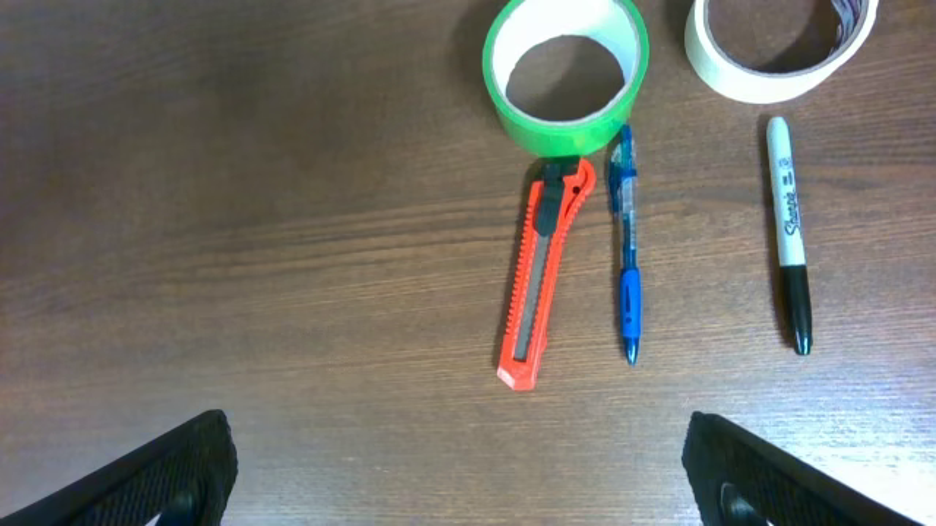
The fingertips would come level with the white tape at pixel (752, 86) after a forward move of 0.214 meters.
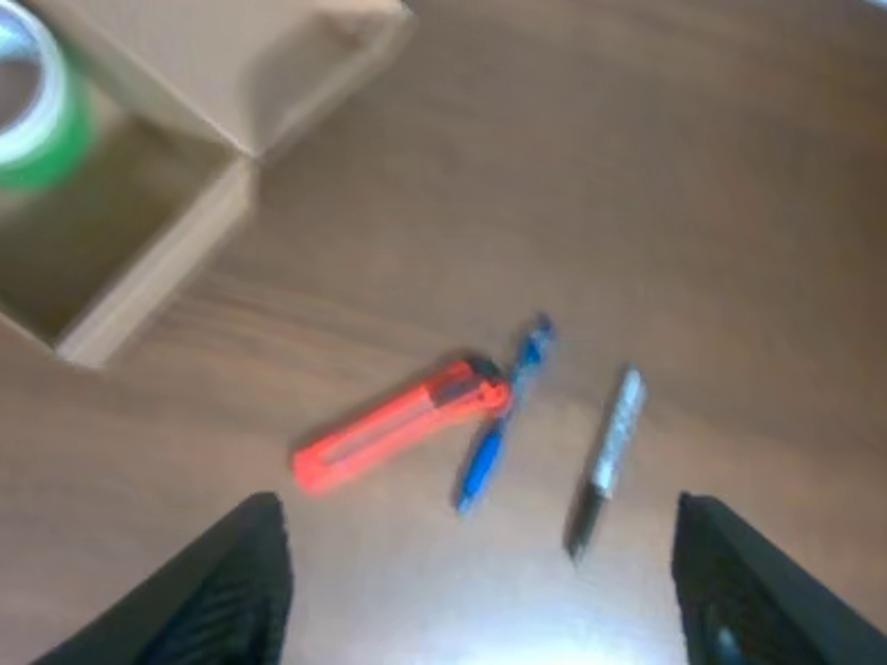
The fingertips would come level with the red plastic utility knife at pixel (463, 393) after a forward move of 0.341 meters.
